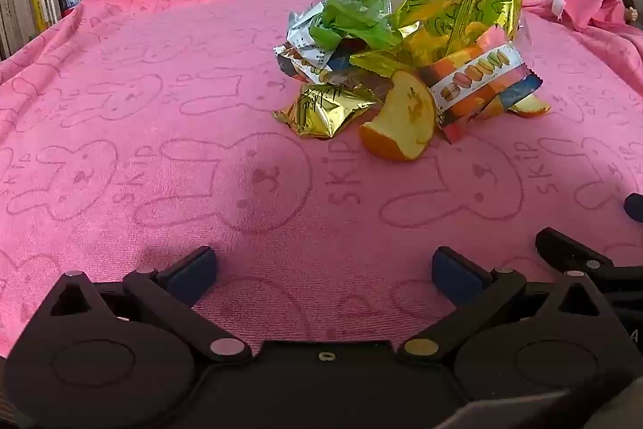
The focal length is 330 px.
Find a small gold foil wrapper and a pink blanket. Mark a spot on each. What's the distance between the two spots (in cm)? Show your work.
Small gold foil wrapper: at (324, 108), depth ≈ 21.2 cm
Pink blanket: at (130, 142), depth ≈ 21.8 cm
Difference in the image plane ≈ 14.7 cm
Depth difference = 21.8 - 21.2 = 0.6 cm
Total distance = √(difference in the image plane² + depth difference²) = √(14.7² + 0.6²) = 14.7 cm
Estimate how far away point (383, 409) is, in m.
0.04
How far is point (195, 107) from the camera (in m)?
0.25
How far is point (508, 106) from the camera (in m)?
0.21
